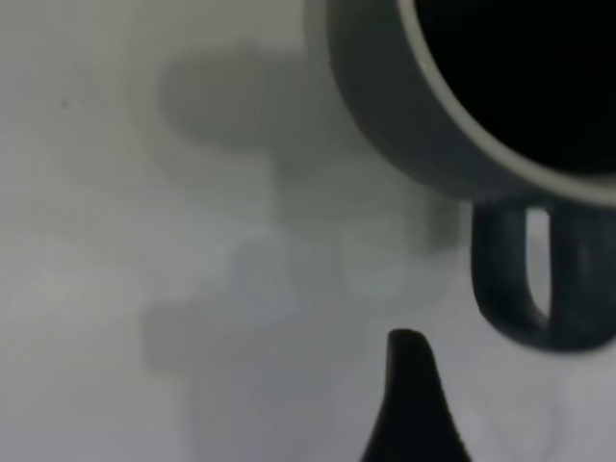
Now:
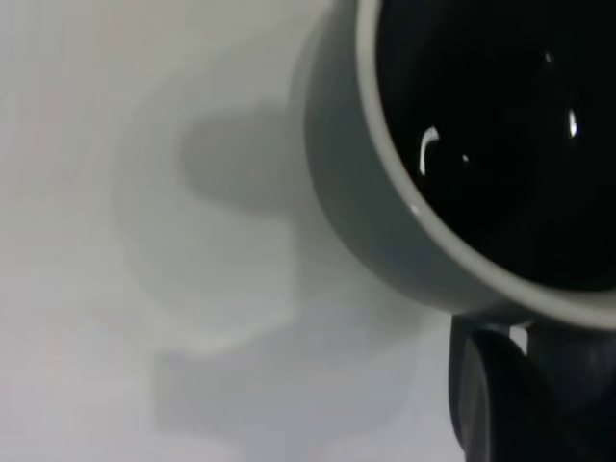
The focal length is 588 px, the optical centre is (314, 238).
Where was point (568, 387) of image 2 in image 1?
on the gripper
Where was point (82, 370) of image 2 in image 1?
[253, 179]
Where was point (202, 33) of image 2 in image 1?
out of view
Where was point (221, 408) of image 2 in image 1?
[381, 233]
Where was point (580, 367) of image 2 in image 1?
on the gripper
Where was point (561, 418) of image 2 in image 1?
on the gripper
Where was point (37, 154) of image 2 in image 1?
out of view
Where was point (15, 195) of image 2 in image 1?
out of view
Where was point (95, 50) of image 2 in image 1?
out of view
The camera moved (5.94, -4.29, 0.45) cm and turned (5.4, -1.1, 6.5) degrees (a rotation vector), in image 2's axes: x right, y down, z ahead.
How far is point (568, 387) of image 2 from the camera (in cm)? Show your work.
In image 1: it moves with the camera, so can't triangulate
Depth ≈ 11.0 cm
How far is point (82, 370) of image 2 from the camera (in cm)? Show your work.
In image 1: (253, 179)
Lens distortion: small
Without the rotation = (253, 179) rotated by (-5.4, 1.1, -6.5) degrees = (262, 241)
Shift in x = 262 - 82 = 180 px
Pixels from centre = 262 - 314 = -52 px
Depth = (focal length · move right - pixels from centre · move ahead) / shift = (588 · 5.94 - (-52) · 0.45) / 180 = (3492.72 - (-23.4)) / 180 = 3516.12 / 180 = 19.5 cm
